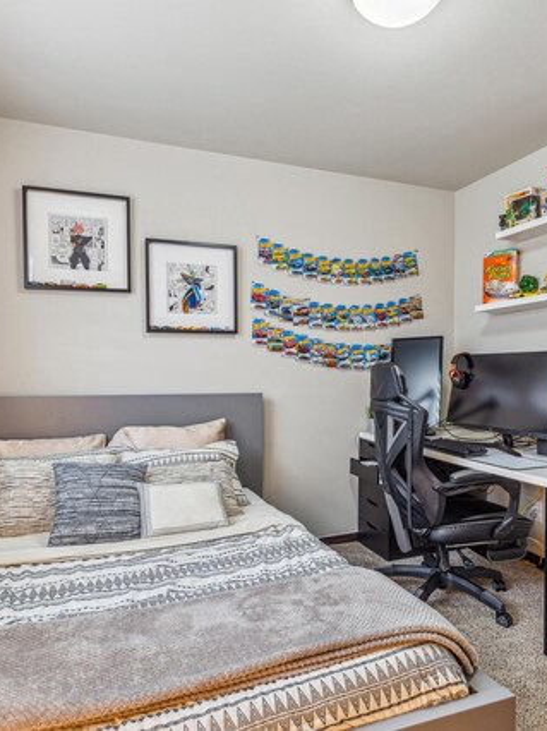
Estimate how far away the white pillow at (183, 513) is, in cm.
212.9
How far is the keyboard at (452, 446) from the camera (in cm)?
272.0
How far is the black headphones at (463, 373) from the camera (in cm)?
317.2
